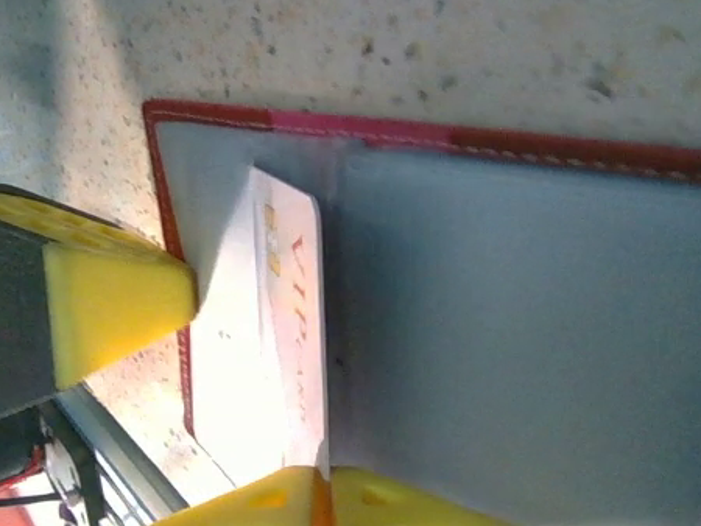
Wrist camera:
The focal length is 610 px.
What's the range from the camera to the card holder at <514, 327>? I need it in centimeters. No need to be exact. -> 9 centimeters
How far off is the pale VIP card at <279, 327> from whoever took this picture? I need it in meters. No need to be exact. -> 0.13 meters
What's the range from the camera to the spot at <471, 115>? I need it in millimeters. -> 90 millimeters
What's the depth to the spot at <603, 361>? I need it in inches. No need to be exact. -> 3 inches
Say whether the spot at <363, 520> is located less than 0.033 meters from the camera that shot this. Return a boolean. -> false
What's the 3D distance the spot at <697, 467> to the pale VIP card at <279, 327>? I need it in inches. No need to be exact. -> 3 inches
